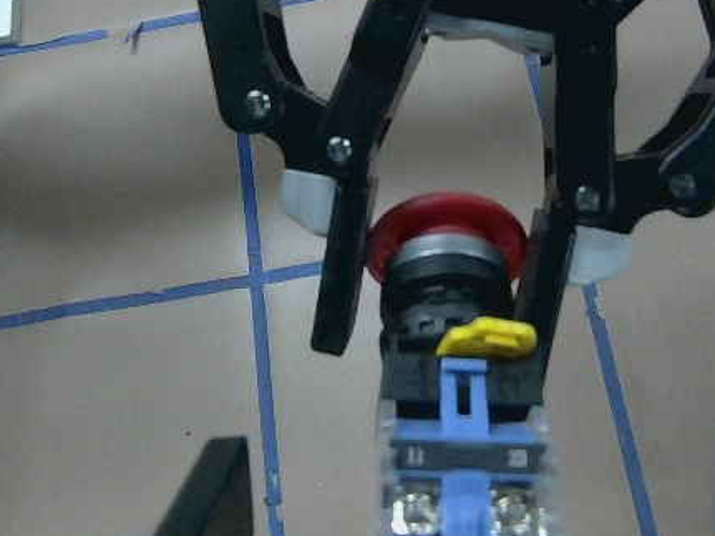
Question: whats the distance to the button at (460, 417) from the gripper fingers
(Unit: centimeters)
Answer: 2.1 cm

